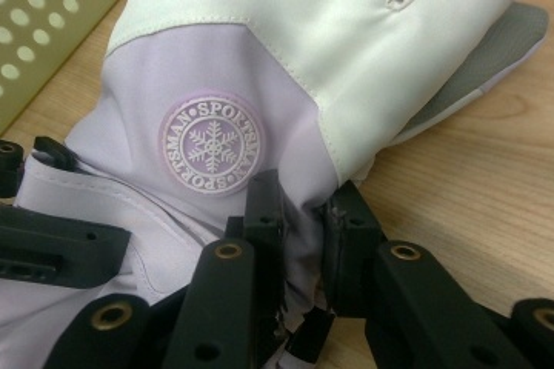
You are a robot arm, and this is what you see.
Give your best guess for how wide the round snowflake badge seen at (213, 143) is. In cm, please.
2.7 centimetres.
